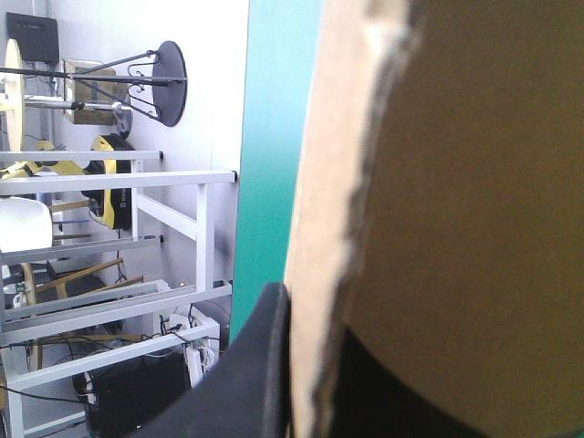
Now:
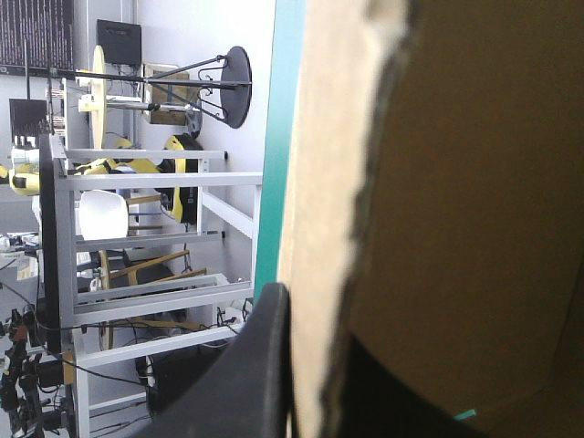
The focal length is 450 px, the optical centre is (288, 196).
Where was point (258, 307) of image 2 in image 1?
on the gripper
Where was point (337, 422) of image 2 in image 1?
on the gripper
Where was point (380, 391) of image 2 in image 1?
on the gripper
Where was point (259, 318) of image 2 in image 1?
on the gripper
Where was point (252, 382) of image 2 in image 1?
on the gripper
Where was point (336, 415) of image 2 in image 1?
on the gripper
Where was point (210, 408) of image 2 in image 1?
on the gripper
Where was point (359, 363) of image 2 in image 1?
on the gripper
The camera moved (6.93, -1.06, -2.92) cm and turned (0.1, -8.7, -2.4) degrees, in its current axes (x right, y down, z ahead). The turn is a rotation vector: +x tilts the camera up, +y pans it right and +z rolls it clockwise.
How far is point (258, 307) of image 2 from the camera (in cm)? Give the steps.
In image 1: it moves with the camera, so can't triangulate
Depth: about 10.0 cm
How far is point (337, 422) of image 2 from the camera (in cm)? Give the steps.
In image 1: it moves with the camera, so can't triangulate
Depth: about 6.1 cm
